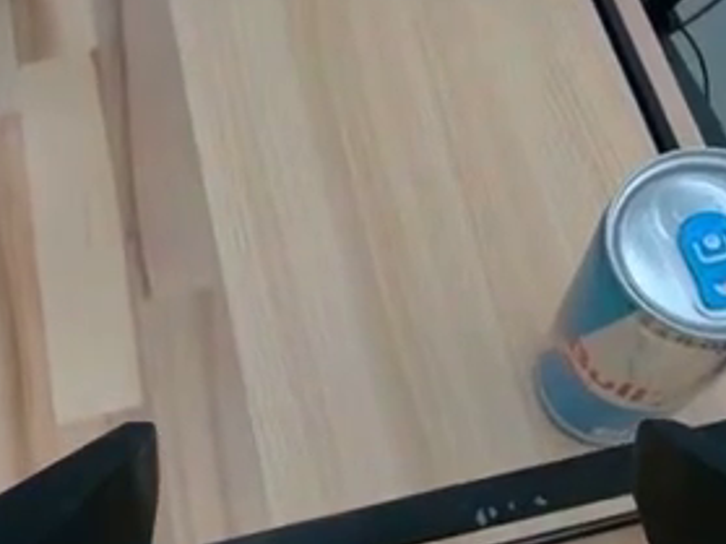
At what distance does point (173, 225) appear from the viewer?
42.0 cm

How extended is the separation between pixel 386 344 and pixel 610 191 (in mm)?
117

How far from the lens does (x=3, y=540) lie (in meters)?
0.070

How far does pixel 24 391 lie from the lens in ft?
1.275

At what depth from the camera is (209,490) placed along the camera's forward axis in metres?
0.368

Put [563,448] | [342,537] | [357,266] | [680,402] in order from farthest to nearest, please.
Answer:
[357,266] → [563,448] → [680,402] → [342,537]

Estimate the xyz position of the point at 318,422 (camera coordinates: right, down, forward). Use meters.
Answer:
(-0.018, 0.060, 0.333)

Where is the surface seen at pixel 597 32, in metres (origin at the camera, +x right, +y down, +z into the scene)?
(0.107, -0.110, 0.398)

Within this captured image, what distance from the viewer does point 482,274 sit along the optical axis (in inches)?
13.96

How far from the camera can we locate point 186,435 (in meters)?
0.378

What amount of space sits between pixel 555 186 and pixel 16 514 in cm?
32.0

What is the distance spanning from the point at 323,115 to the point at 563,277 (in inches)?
5.08

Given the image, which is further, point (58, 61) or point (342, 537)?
point (58, 61)

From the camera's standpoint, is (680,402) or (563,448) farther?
(563,448)

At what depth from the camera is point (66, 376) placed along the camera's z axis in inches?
15.39

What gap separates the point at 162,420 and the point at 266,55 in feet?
0.580

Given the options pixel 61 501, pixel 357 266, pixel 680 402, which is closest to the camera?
pixel 61 501

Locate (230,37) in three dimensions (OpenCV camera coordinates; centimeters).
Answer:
(-6.4, -11.1, 40.6)

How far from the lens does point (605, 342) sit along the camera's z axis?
0.781ft

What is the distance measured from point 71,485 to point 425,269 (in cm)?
28.0

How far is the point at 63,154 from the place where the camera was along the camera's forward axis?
438 mm

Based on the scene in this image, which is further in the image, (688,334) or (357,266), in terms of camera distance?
(357,266)

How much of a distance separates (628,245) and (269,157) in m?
0.204
